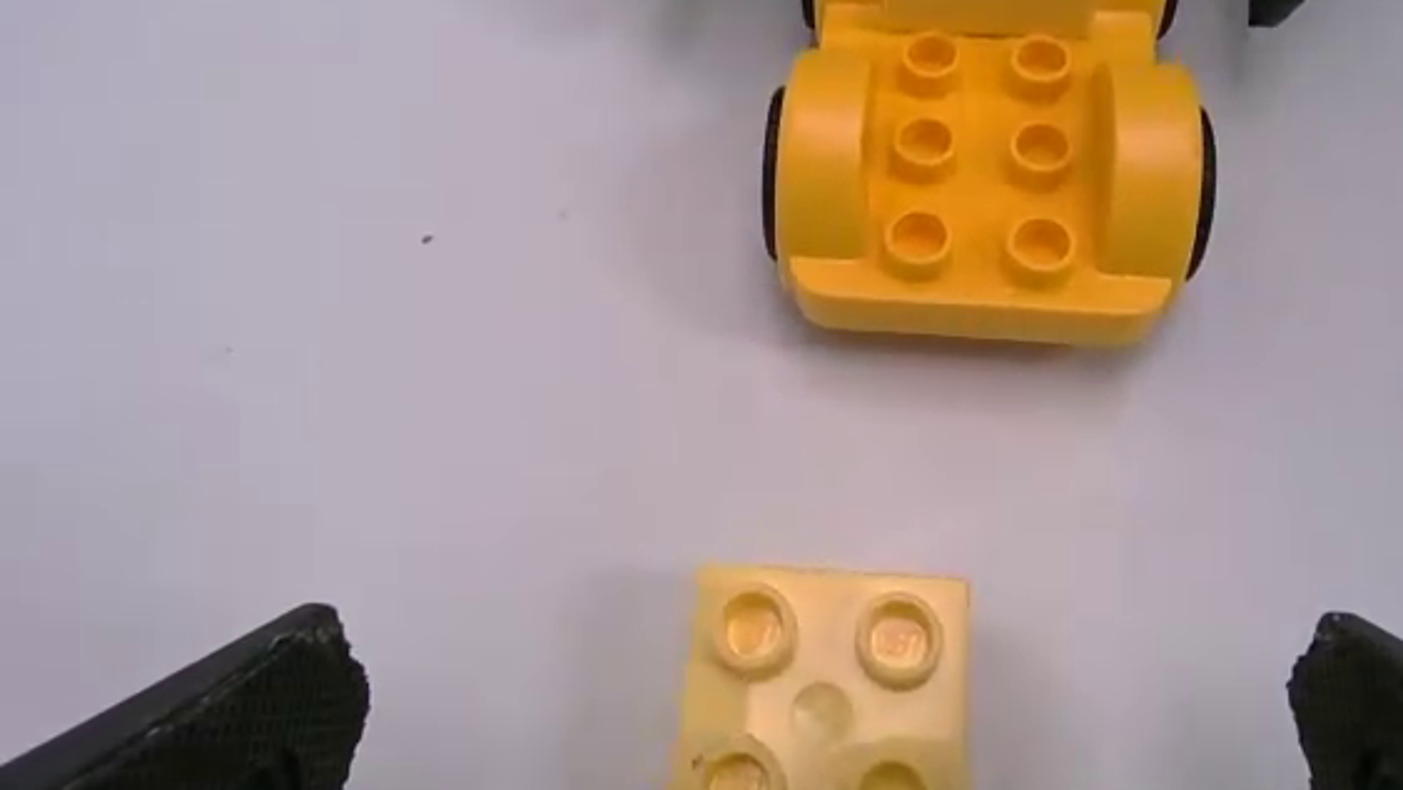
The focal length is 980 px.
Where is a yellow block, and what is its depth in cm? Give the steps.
Pixel: (823, 763)
Edge pixels: (681, 733), (965, 733)
Apparent span = 965 - 681 = 284 px
True span ≈ 3.0 cm
Distance from the camera = focal length * true span / apparent span = 980 * 3.0 / 284 = 10.4 cm
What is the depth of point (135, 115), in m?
0.18
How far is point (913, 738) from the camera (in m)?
0.10
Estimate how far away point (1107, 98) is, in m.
0.13
